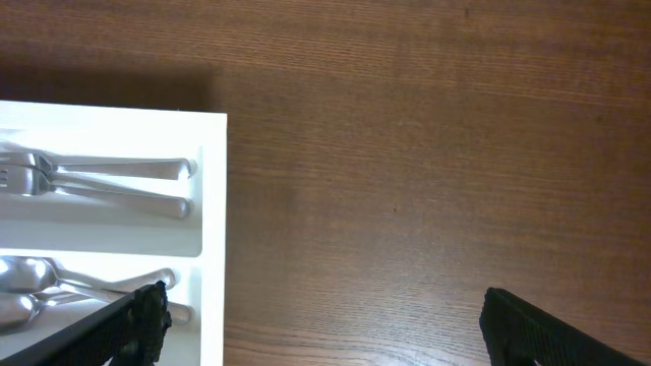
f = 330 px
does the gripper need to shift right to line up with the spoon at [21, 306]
no
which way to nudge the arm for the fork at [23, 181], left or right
left
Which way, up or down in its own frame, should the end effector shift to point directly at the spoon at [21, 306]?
down
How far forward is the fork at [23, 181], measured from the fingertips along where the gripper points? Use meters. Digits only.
0.195
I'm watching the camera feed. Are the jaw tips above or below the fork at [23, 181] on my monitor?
below
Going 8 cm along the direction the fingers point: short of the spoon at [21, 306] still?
yes
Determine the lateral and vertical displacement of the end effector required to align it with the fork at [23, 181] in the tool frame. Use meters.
0.272 to the left / 0.051 down
